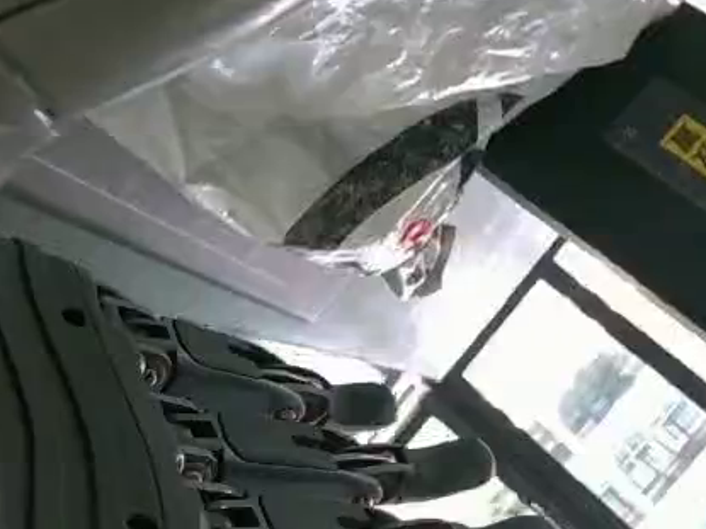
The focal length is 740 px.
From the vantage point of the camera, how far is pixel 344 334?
615mm

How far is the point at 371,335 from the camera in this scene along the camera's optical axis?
0.661 metres

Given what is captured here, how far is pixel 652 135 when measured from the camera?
0.417 meters

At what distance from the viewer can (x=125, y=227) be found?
37.0 cm

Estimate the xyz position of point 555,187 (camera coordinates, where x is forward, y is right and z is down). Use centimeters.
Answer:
(43.7, 12.3, -4.7)

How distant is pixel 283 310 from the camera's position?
1.713 feet

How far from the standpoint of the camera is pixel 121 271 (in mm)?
387

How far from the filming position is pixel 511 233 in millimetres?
774

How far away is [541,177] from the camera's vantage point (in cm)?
44.3

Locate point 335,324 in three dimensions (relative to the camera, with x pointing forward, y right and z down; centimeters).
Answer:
(59.3, -1.2, 4.8)

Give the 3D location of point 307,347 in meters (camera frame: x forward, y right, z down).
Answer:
(0.581, -0.034, 0.065)

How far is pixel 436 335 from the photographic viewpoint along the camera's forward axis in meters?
0.788
